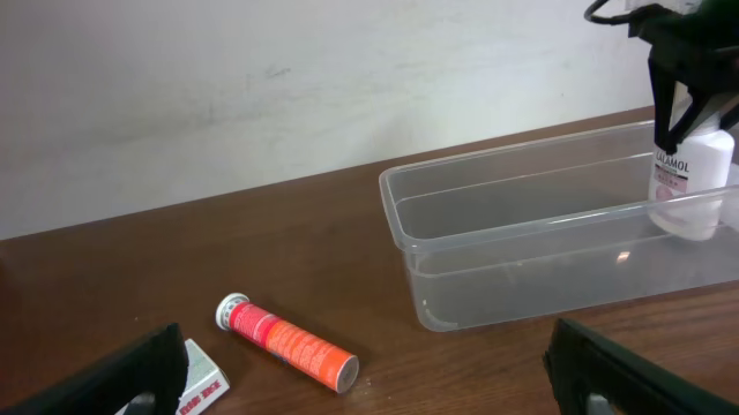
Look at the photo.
**Which is the closer of the two, the surface at x=199, y=256 or the surface at x=336, y=25?
1. the surface at x=336, y=25
2. the surface at x=199, y=256**
2.

**Now determine: the surface at x=281, y=387 or the surface at x=483, y=129, which is farther from the camera?
1. the surface at x=483, y=129
2. the surface at x=281, y=387**
1.

**Compute the depth of the surface at x=135, y=95 in camera coordinates.
1. 1100 mm
2. 537 mm
3. 2254 mm
4. 262 mm**
2.

**Is the surface at x=25, y=201 at less than 1200 mm from the camera?
1. No
2. Yes**
2.

**How far from the surface at x=483, y=129 is the surface at x=135, y=95?
1. 540 mm
2. 966 mm**
1.

**Please compute the straight-line distance between the surface at x=336, y=25 and the surface at x=714, y=311.
1. 115 mm
2. 315 mm
3. 191 mm
4. 521 mm**
4.

**Compute the depth of the surface at x=714, y=311 in camera coordinates.
1. 176 mm
2. 437 mm
3. 277 mm
4. 111 mm**
3.

